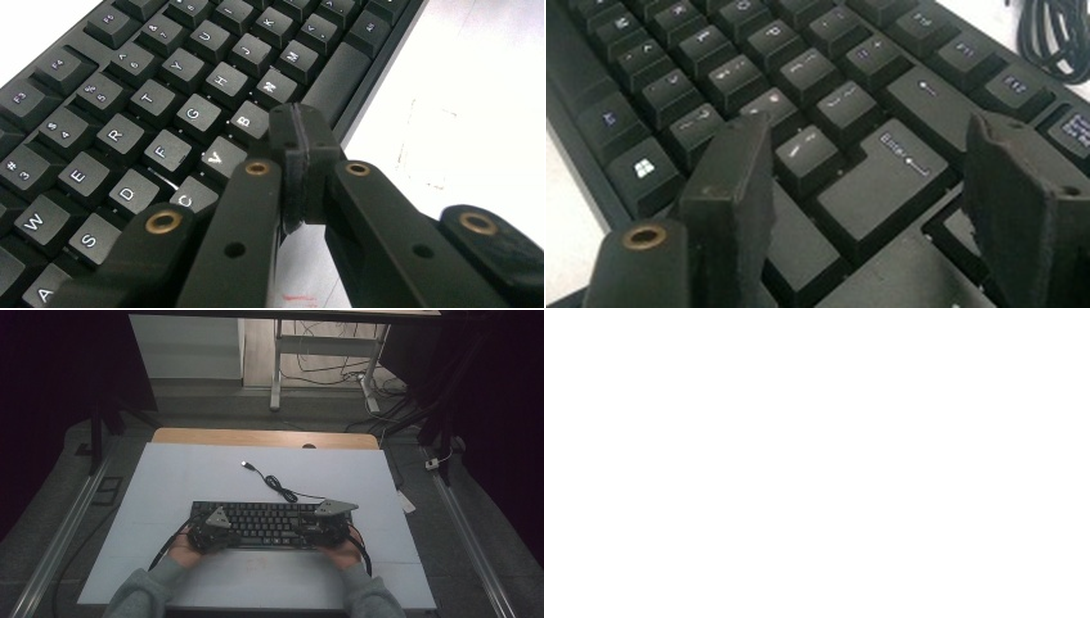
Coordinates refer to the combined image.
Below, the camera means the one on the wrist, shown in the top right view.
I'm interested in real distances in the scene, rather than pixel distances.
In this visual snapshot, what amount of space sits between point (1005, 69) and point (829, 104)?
5.4 cm

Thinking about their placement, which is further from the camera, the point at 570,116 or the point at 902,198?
the point at 570,116

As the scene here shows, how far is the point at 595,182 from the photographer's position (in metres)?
0.146

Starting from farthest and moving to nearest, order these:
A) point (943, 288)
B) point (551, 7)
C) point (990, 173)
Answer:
point (551, 7) → point (943, 288) → point (990, 173)

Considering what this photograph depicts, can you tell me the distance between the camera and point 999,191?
86 millimetres

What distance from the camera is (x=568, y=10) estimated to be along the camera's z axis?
190mm

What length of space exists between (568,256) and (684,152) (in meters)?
0.047

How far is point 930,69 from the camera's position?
158 millimetres

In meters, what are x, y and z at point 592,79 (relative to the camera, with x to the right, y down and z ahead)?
(-0.074, -0.025, 0.165)

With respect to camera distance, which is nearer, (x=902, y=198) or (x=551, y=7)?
(x=902, y=198)

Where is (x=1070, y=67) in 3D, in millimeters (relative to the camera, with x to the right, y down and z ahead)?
(85, -29, 163)

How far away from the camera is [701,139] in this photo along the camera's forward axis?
14.5 cm

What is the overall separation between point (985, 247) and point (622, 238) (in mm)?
62

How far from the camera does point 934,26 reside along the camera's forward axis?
160mm

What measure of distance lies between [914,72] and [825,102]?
0.029 meters

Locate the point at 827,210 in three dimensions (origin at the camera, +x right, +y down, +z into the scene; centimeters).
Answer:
(0.2, 1.4, 13.0)

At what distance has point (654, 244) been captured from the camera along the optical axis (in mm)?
69

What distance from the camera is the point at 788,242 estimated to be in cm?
12.7

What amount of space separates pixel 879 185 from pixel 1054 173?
60 millimetres

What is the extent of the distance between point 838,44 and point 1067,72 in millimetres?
79

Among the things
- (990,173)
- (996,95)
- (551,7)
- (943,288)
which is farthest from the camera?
(551,7)

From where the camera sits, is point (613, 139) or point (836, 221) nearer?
point (836, 221)

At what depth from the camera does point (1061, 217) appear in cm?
7.0
